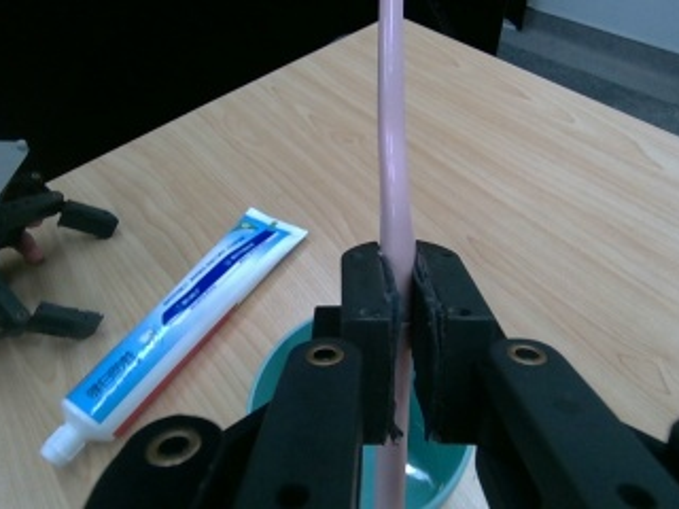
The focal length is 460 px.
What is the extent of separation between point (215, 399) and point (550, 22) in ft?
5.664

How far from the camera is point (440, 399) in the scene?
7.7 cm

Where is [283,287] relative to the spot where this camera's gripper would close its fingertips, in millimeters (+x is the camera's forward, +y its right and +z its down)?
(226, -53, 17)

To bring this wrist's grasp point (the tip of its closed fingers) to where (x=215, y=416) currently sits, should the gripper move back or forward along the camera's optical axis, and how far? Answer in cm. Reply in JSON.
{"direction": "forward", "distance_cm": 17.2}

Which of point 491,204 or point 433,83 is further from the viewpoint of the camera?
point 433,83

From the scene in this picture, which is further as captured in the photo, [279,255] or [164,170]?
[164,170]

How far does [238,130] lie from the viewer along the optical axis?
1.533 ft

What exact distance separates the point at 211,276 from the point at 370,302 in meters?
0.254

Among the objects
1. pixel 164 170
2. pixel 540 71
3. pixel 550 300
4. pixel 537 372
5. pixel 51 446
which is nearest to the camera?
pixel 537 372

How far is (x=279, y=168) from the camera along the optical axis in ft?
1.383

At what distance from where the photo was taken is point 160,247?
38.2cm

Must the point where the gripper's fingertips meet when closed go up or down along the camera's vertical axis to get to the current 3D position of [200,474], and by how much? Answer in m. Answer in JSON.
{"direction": "down", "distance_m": 0.019}

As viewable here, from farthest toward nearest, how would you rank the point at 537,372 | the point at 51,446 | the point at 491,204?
1. the point at 491,204
2. the point at 51,446
3. the point at 537,372

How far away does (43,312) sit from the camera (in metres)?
0.304

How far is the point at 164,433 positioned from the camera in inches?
2.31

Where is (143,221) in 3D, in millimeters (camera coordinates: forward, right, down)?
(404, -169, -29)

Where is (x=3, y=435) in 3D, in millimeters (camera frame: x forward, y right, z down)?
(297, -212, 114)

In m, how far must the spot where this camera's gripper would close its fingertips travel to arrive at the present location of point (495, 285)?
0.222

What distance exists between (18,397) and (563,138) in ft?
1.513

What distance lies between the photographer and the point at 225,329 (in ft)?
1.054

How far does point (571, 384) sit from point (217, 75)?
0.817 m

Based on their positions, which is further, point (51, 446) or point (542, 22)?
point (542, 22)

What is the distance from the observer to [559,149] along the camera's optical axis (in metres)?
0.386

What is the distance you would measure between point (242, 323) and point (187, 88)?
0.564 metres

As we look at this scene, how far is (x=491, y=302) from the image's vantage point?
0.305m

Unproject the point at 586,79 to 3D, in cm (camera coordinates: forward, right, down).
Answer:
(144.4, 79.4, -56.3)

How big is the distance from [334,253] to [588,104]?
0.922ft
